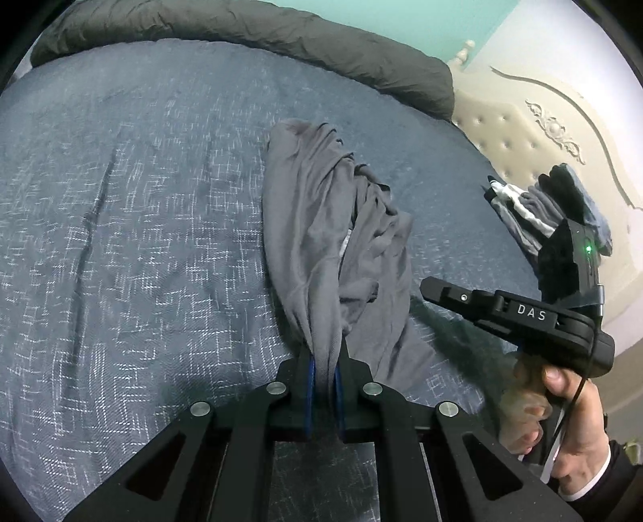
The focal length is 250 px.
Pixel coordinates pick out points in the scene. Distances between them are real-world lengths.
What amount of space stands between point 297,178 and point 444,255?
210 millimetres

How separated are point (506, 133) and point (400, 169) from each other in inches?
35.42

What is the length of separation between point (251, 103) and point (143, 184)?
22.7 centimetres

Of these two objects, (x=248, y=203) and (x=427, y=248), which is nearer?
(x=248, y=203)

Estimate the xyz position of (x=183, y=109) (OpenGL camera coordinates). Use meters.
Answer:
(-0.170, 0.202, -0.218)

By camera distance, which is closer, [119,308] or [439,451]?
[439,451]

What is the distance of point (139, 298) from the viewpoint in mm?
118

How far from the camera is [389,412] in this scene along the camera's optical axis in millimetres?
67

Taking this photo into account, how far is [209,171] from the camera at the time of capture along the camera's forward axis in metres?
0.19

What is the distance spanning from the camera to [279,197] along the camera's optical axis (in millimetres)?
188

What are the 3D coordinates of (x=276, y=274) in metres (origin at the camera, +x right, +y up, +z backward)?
(-0.028, 0.000, -0.146)

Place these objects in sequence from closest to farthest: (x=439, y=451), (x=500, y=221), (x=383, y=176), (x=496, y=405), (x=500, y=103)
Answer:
(x=439, y=451) → (x=496, y=405) → (x=383, y=176) → (x=500, y=221) → (x=500, y=103)

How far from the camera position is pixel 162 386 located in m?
0.10

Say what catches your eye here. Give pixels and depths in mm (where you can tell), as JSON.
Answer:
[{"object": "blue bedspread", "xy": [120, 240], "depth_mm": 125}, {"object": "rolled dark grey duvet", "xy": [281, 36]}, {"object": "cream headboard", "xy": [534, 133]}, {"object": "crumpled grey garment", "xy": [342, 224]}]

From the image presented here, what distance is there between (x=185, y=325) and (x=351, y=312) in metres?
0.10

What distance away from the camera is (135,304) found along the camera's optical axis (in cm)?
11.5

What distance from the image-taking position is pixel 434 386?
175mm

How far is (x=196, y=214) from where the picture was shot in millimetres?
163
